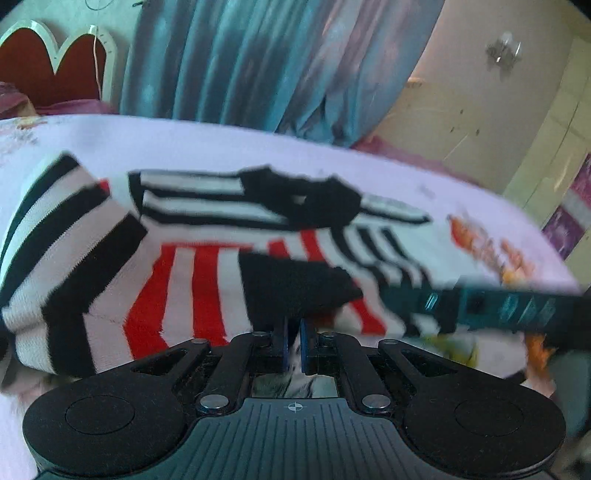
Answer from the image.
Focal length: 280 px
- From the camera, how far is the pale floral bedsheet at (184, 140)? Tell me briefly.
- It's 330 millimetres away.
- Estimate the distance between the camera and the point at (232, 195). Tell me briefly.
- The camera is 265 millimetres from the point at (232, 195).
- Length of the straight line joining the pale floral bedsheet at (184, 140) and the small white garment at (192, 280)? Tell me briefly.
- Roughly 245 millimetres in a straight line.
